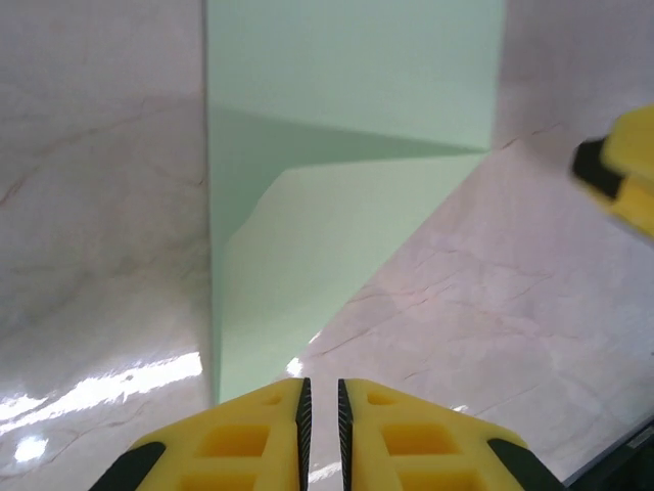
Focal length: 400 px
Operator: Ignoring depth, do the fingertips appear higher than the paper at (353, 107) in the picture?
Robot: no
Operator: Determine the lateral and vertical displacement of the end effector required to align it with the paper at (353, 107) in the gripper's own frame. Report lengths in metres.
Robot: right: 0.011 metres / up: 0.054 metres
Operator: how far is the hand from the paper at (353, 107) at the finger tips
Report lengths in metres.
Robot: roughly 0.101 metres
